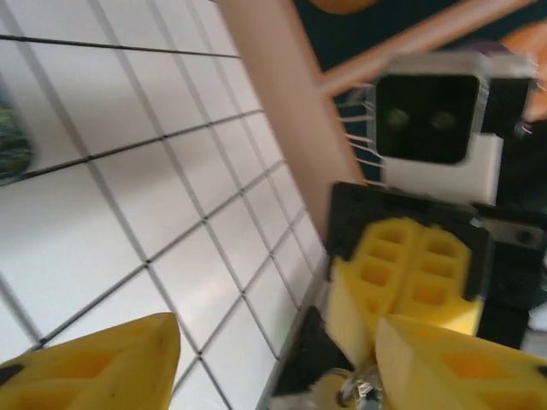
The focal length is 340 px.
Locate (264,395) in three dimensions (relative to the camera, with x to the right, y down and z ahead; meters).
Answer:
(-0.008, 0.212, 0.377)

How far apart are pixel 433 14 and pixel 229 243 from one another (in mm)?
490

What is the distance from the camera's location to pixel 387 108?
14.4cm

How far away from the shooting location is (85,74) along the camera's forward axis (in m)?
0.297

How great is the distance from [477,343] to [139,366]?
7.2 cm

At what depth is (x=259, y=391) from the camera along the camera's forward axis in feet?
1.221

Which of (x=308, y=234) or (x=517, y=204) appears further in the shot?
(x=308, y=234)

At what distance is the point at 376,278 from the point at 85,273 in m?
0.212

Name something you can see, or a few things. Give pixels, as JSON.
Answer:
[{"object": "key", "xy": [352, 392]}]

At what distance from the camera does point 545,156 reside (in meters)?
0.192

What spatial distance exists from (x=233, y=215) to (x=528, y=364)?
1.254 feet

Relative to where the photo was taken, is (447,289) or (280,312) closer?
(447,289)

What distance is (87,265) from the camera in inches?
9.73

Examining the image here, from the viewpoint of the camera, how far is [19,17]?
0.851 ft

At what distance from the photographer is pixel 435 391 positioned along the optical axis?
6.2cm

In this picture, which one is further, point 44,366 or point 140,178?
point 140,178

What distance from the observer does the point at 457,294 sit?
11.2 centimetres

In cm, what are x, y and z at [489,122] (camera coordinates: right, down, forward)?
(8.9, -3.5, 13.7)
